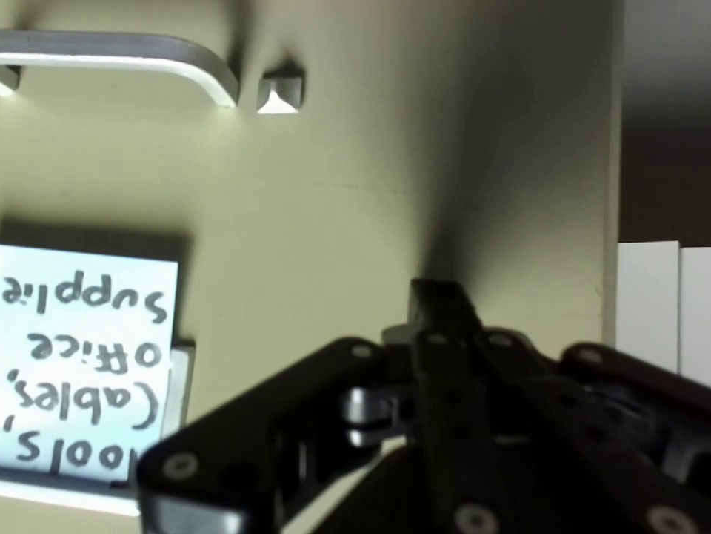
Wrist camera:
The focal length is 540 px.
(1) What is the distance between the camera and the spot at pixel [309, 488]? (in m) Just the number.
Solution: 0.109
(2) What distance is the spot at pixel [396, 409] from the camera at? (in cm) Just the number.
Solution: 12.4
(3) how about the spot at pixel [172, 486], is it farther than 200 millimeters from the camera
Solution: no
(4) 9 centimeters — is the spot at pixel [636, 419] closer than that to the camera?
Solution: no
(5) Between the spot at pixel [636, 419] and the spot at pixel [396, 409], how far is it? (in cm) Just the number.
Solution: 4.8
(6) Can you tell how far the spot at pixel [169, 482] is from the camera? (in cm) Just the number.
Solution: 8.1
